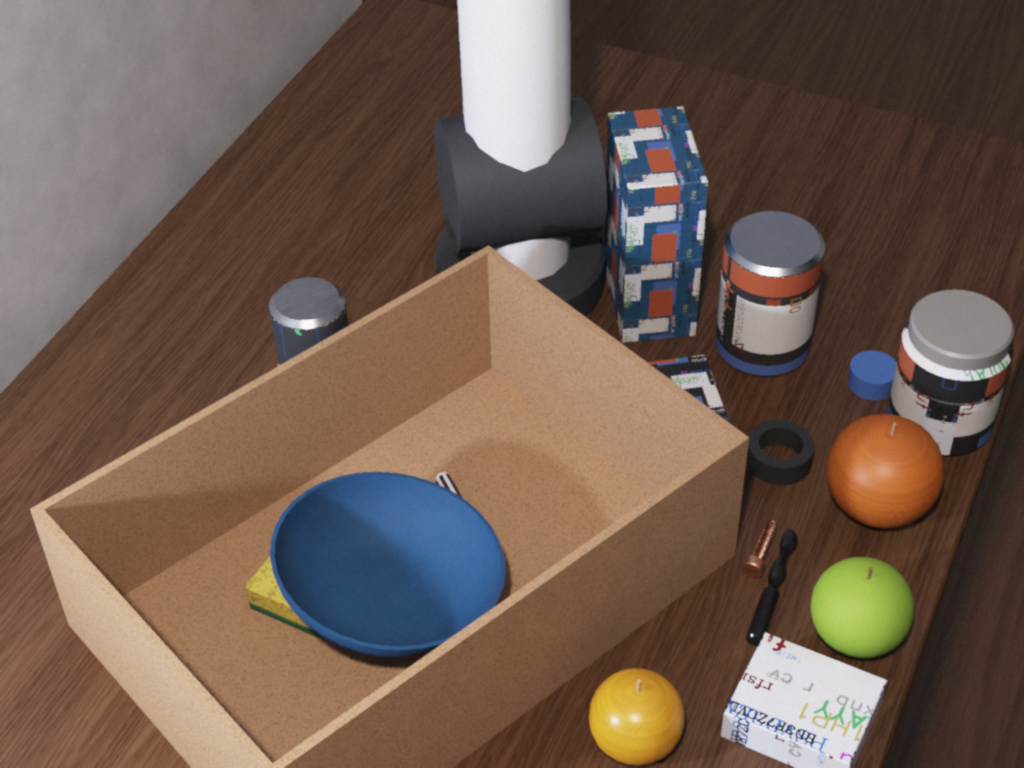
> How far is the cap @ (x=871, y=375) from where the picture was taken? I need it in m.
The cap @ (x=871, y=375) sits about 1.28 meters away.
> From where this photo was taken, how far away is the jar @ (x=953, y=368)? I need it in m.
The camera is 1.18 meters from the jar @ (x=953, y=368).
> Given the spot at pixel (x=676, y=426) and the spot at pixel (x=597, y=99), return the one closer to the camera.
Should be the spot at pixel (x=676, y=426).
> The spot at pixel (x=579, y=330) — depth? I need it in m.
That's 1.18 meters.
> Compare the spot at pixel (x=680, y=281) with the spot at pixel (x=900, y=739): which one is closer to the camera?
the spot at pixel (x=680, y=281)
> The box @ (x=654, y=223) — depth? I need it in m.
Roughly 1.25 meters.
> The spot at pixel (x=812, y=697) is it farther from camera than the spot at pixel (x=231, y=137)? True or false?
False.
